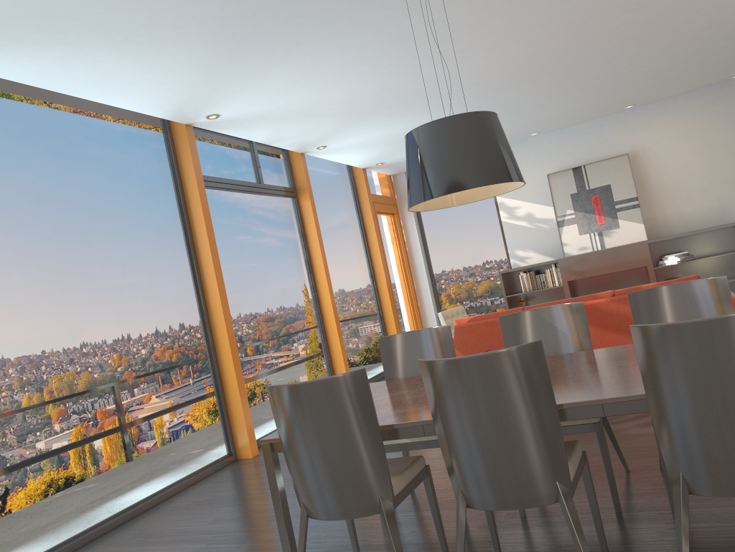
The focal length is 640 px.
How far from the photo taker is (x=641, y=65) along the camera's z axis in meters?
7.23

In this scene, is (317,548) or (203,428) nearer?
(317,548)

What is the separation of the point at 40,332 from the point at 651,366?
3.86 meters

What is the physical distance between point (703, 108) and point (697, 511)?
7993mm

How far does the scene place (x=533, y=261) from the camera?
33.6 ft

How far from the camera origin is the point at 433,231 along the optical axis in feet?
35.9

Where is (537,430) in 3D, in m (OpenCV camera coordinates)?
(0.60, 0.56, 2.23)

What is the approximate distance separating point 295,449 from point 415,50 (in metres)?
3.80

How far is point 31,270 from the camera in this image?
4354 millimetres

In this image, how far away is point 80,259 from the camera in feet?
15.6

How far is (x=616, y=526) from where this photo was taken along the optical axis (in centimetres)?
286

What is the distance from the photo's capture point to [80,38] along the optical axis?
12.8ft

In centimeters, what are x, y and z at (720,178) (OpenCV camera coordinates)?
(508, -132, 917)

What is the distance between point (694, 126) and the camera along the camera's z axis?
365 inches

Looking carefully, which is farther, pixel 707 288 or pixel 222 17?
pixel 222 17

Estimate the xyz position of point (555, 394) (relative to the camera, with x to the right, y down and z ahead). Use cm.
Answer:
(74, 49, 251)

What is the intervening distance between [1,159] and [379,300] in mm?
6162

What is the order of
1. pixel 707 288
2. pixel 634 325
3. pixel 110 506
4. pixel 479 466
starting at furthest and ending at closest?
1. pixel 110 506
2. pixel 707 288
3. pixel 479 466
4. pixel 634 325

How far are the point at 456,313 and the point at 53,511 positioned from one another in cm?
536

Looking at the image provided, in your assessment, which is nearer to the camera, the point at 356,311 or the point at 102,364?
the point at 102,364

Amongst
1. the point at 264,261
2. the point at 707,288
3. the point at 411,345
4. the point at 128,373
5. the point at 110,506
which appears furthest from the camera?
the point at 264,261

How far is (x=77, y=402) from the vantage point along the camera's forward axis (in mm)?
4467

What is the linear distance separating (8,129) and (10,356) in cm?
158
